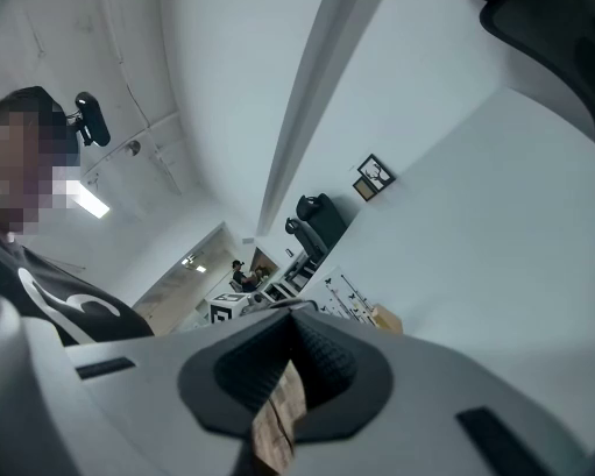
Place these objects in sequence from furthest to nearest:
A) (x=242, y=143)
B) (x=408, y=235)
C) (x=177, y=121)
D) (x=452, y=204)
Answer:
(x=177, y=121), (x=242, y=143), (x=408, y=235), (x=452, y=204)

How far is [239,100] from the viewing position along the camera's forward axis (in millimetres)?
951

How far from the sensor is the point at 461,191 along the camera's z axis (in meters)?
0.283

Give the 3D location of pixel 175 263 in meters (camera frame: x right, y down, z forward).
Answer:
(-2.008, 0.444, 2.570)

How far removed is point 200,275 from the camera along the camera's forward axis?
4.487 meters

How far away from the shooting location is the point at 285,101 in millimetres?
772

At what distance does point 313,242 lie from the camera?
173.9cm

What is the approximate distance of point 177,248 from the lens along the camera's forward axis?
8.658 ft

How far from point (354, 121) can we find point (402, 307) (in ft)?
2.960

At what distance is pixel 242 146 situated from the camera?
4.268 feet

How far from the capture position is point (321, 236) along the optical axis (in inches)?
60.30

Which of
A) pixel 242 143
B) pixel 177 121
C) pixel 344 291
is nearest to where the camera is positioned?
pixel 344 291

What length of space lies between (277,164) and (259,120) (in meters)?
0.387

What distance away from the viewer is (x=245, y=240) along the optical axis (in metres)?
3.054

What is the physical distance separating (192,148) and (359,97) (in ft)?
7.347

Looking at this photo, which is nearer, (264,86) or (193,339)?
(193,339)

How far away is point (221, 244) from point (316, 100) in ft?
15.111

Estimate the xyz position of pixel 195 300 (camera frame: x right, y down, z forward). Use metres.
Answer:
(-2.785, 1.744, 4.327)

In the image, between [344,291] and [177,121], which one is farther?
[177,121]

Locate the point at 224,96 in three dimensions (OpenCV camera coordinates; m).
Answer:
(-0.533, -1.012, 0.988)

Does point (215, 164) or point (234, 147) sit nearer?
point (234, 147)

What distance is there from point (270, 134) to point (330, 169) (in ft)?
1.504

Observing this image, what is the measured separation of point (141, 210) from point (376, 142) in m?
3.466
